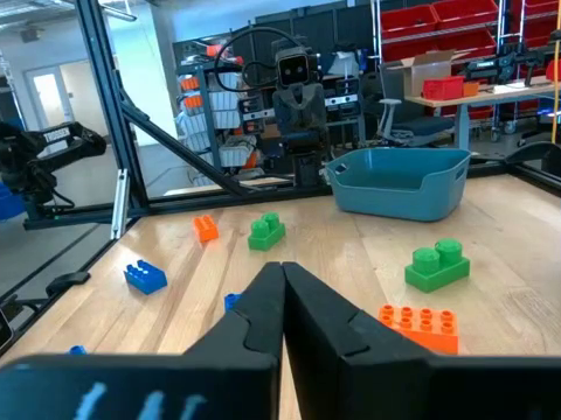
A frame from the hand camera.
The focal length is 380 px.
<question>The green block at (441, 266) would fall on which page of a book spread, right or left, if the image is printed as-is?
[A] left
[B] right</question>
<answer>[B]</answer>
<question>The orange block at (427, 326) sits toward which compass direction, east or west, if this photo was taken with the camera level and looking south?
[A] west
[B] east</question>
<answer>[A]</answer>
